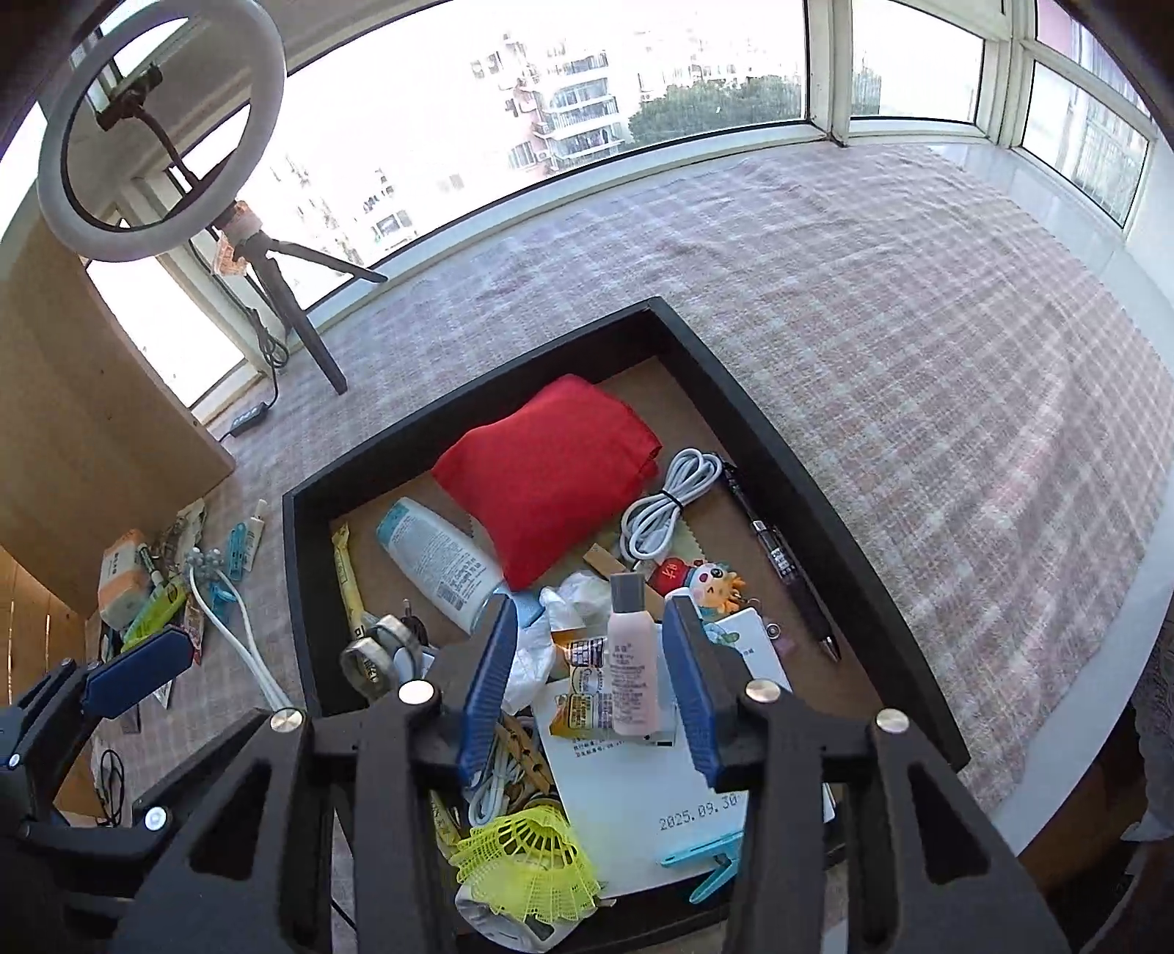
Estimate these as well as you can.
open gripper how much for the red pouch?
[A] 11.0 centimetres
[B] 22.0 centimetres
A
How far is the small pink bottle from where the picture was taken?
[A] 16.6 centimetres
[B] 3.8 centimetres
[C] 7.9 centimetres
A
how far is it the small pink bottle @ (x=633, y=650) to the red pouch @ (x=544, y=475)
[A] 17.1 centimetres
[B] 11.5 centimetres
B
Give the depth of the red pouch relative to the camera.
[A] 24.7 centimetres
[B] 35.7 centimetres
A
